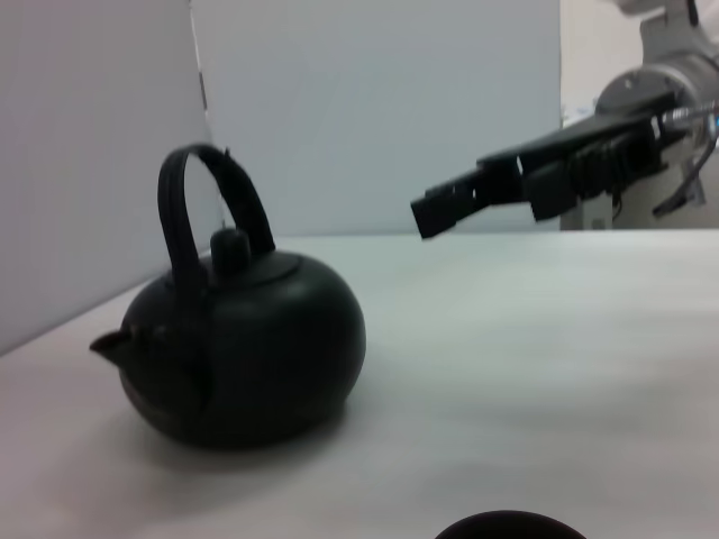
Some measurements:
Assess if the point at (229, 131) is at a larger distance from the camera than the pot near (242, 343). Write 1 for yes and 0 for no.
1
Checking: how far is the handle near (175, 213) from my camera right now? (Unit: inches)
Roughly 12.5 in from the viewpoint.
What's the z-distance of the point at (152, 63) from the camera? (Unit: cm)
69.8 cm from the camera.
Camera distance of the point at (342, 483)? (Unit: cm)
Close to 31.6 cm.
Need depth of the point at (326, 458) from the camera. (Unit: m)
Estimated at 0.338 m.
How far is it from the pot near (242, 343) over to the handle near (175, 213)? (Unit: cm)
Roughly 6.7 cm in a straight line.
